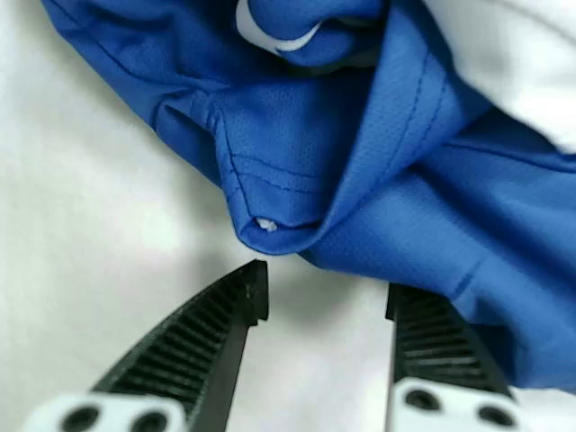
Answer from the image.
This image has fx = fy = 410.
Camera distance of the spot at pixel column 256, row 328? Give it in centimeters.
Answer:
Approximately 14.5 cm.
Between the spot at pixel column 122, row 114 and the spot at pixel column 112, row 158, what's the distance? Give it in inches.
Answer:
Looks like 0.7 in.
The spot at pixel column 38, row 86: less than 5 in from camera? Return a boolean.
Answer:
False
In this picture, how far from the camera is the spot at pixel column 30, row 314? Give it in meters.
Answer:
The camera is 0.152 m from the spot at pixel column 30, row 314.
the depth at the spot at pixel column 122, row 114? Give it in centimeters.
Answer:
16.1 cm, roughly.
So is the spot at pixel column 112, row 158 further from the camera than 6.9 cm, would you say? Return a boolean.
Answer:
True
